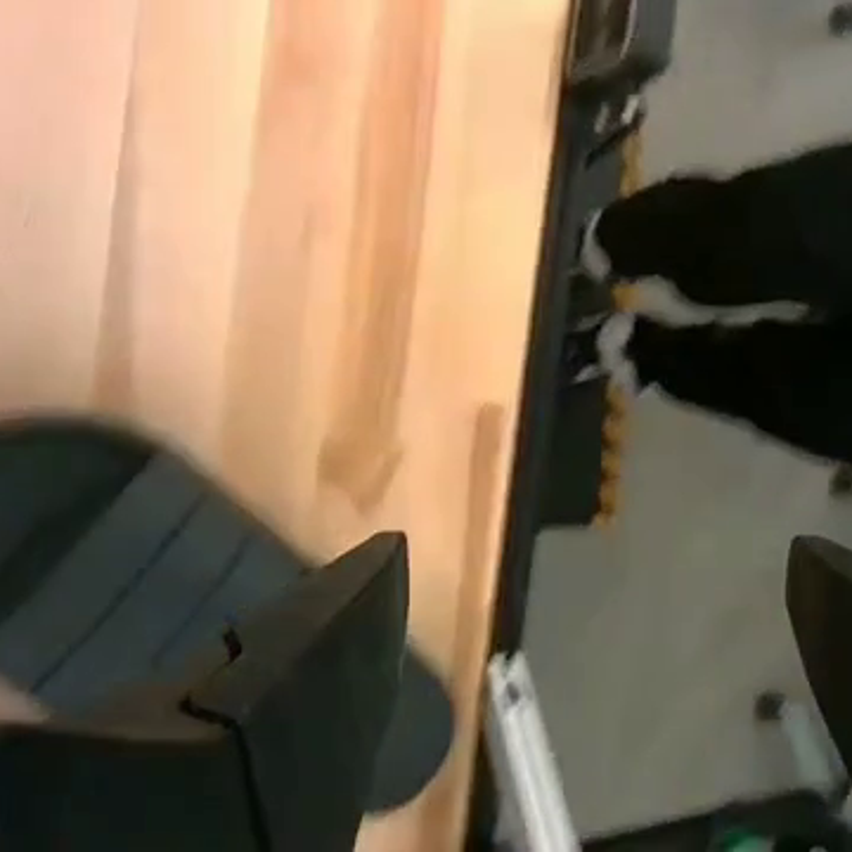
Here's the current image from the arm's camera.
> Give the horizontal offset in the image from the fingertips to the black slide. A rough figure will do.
0.18 meters left
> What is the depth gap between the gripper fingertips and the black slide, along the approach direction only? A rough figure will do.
0.14 meters
